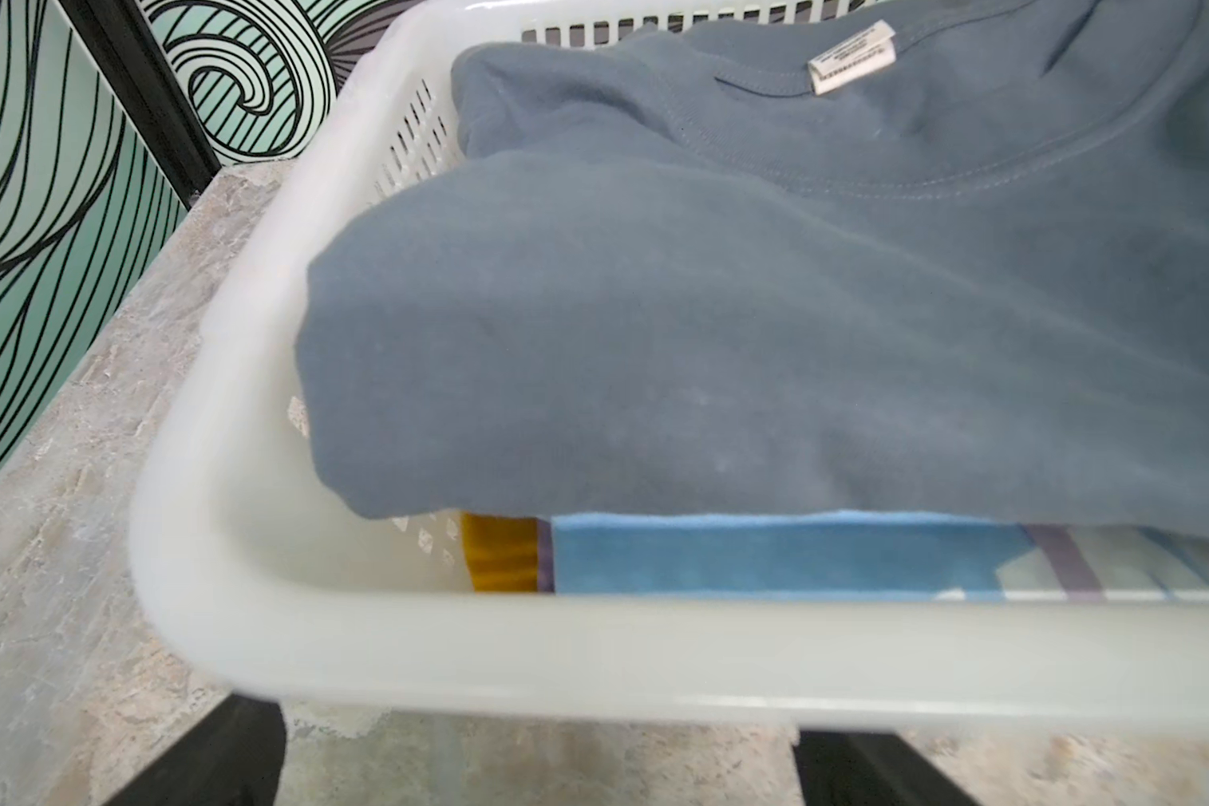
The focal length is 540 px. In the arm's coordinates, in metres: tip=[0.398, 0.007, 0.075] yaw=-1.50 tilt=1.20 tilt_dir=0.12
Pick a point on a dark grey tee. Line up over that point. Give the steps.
Dark grey tee: pixel (772, 294)
Spot straight below the gripper: (539, 704)
Offset right in the picture ≈ 0.053 m
Offset up in the picture ≈ 0.063 m
Picture right, in the arm's axes = (cos(yaw), sin(yaw)) = (cos(-1.50), sin(-1.50)) = (0.071, -0.997)
Picture up, in the arm's axes = (-sin(yaw), cos(yaw)) = (0.997, 0.071)
Move = offset right * picture right + offset up * picture up = 0.053 * (0.071, -0.997) + 0.063 * (0.997, 0.071) = (0.067, -0.048) m
Target = tip + move = (0.398, 0.007) + (0.067, -0.048) = (0.465, -0.041) m
Length of the move = sqrt(0.067^2 + (-0.048)^2) = 0.082 m
Lined up already (within 0.02 m)? 0.082 >= 0.02, so no
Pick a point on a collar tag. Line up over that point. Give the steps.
Collar tag: pixel (853, 57)
Spot straight below the gripper: (539, 704)
Offset right in the picture ≈ 0.116 m
Offset up in the picture ≈ 0.187 m
Picture right, in the arm's axes = (cos(yaw), sin(yaw)) = (cos(-1.50), sin(-1.50)) = (0.071, -0.997)
Picture up, in the arm's axes = (-sin(yaw), cos(yaw)) = (0.997, 0.071)
Move = offset right * picture right + offset up * picture up = 0.116 * (0.071, -0.997) + 0.187 * (0.997, 0.071) = (0.195, -0.102) m
Target = tip + move = (0.398, 0.007) + (0.195, -0.102) = (0.593, -0.095) m
Length of the move = sqrt(0.195^2 + (-0.102)^2) = 0.220 m
Lined up already (within 0.02 m)? 0.220 >= 0.02, so no
